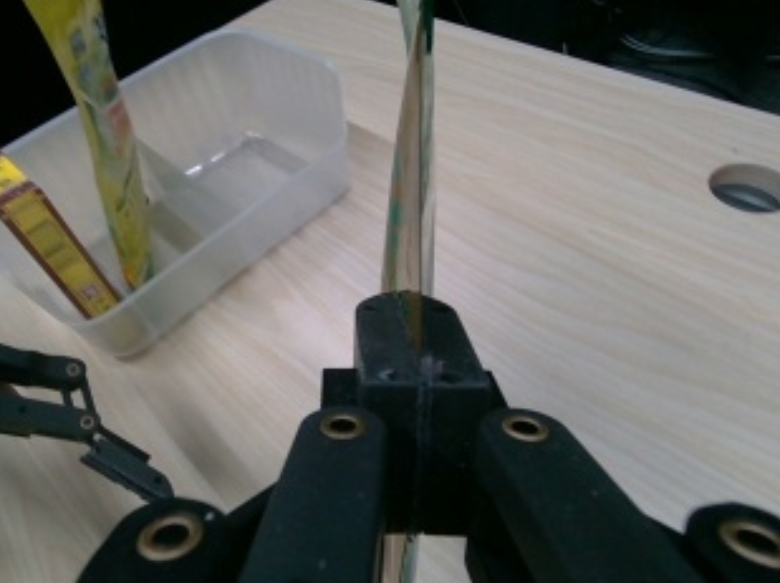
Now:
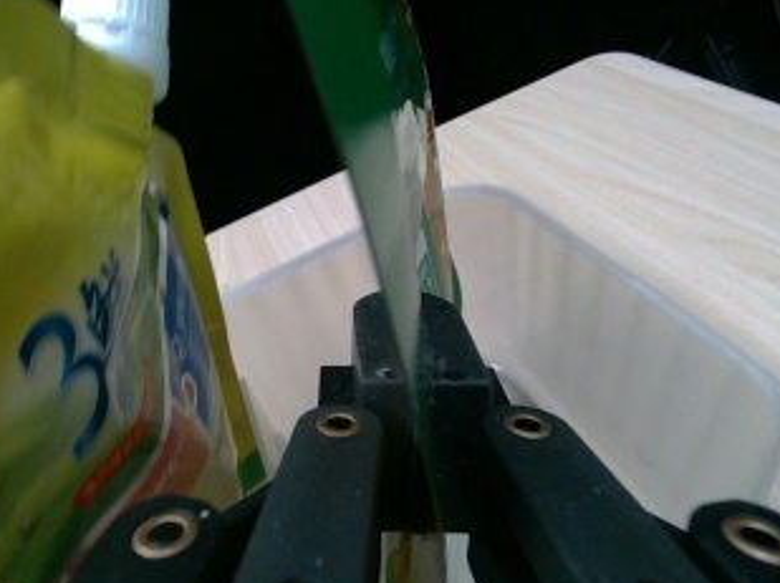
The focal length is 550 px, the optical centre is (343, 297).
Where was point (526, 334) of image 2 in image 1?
[265, 107]
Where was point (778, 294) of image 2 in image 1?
[381, 83]
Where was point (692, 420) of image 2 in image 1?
[318, 94]
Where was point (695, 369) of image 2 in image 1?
[311, 69]
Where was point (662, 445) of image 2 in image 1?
[317, 119]
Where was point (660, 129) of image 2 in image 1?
[332, 22]
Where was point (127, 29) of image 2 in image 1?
out of view
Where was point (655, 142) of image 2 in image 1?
[329, 29]
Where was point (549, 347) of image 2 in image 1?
[274, 106]
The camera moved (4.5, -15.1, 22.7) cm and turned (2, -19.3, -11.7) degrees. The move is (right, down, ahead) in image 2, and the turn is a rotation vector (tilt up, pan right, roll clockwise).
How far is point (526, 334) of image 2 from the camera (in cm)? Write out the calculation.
In image 1: (265, 107)
Lens distortion: small
Corrected for the turn = (265, 107) rotated by (-2, 19.3, 11.7) degrees = (490, 132)
Parallax in y = 132 - 334 = -202 px
Pixels from centre = 132 - 297 = -165 px
Depth = (focal length * move down - pixels from centre * move ahead) / parallax = (550 * (-15.1) - (-165) * 22.7) / (-202) = (-8305 - (-3745.5)) / (-202) = -4559.5 / (-202) = 22.6 cm
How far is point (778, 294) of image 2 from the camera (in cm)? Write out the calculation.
In image 1: (381, 83)
Lens distortion: small
Corrected for the turn = (381, 83) rotated by (-2, 19.3, 11.7) degrees = (623, 118)
Parallax in y = 118 - 294 = -176 px
Pixels from centre = 118 - 297 = -179 px
Depth = (focal length * move down - pixels from centre * move ahead) / parallax = (550 * (-15.1) - (-179) * 22.7) / (-176) = (-8305 - (-4063.3)) / (-176) = -4241.7 / (-176) = 24.1 cm
